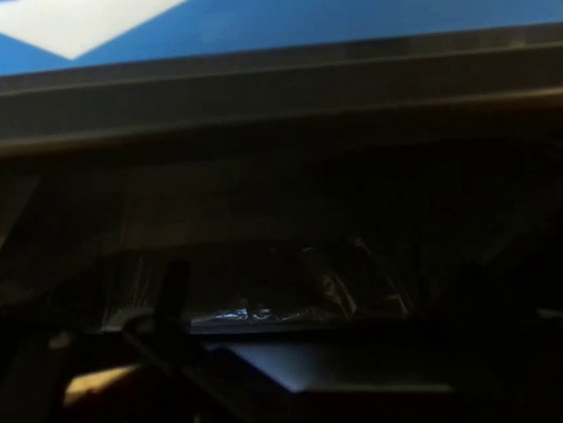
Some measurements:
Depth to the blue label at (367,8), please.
The blue label at (367,8) lies at roughly 140 millimeters from the camera.
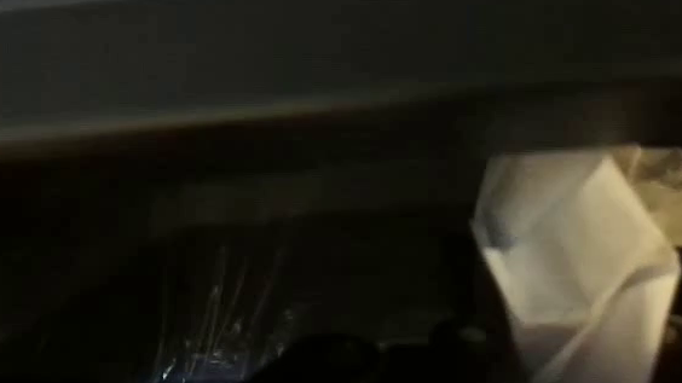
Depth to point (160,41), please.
Point (160,41) lies at roughly 98 millimeters from the camera.
